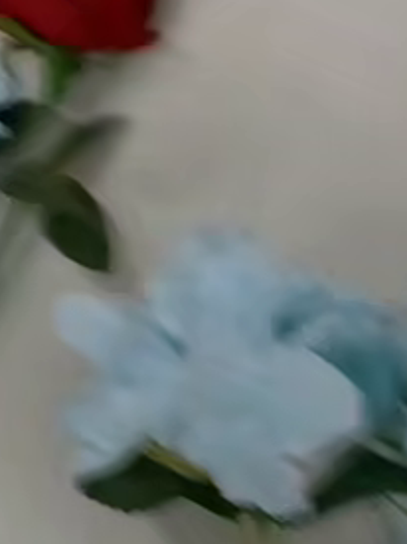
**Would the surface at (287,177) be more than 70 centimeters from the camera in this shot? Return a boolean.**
false

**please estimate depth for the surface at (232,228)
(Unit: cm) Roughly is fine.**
35

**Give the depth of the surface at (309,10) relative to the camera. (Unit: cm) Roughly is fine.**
34

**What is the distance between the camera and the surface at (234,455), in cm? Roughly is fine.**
23

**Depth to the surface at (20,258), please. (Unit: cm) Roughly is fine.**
43

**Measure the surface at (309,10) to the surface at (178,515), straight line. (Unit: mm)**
233

